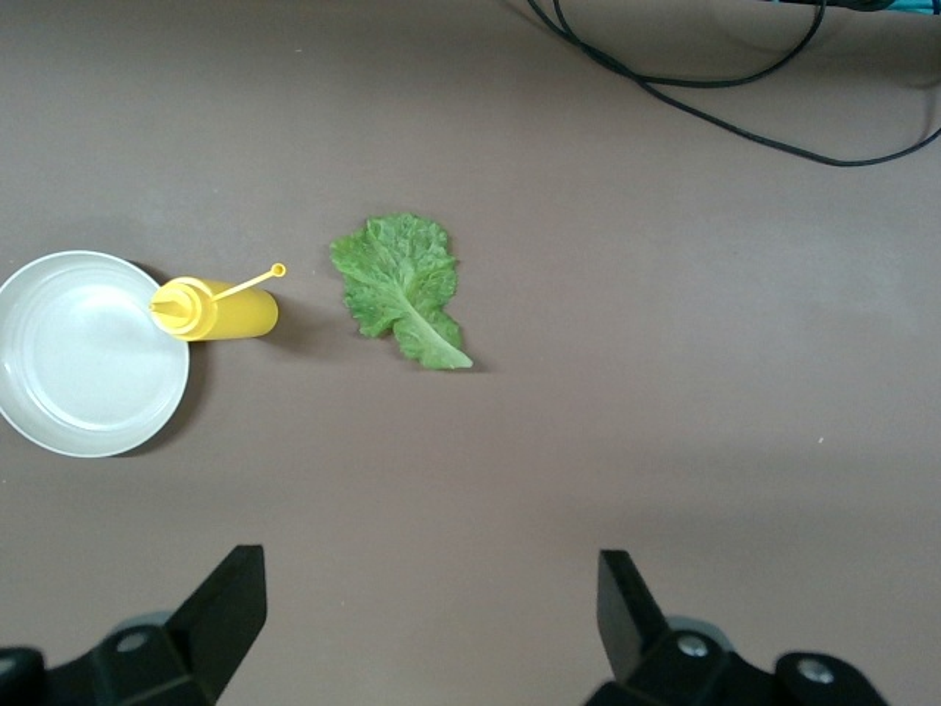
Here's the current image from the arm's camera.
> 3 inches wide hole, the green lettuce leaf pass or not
No.
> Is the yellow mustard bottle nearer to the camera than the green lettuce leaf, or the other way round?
It looks like the yellow mustard bottle is nearer.
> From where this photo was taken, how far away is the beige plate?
About 21.9 inches.
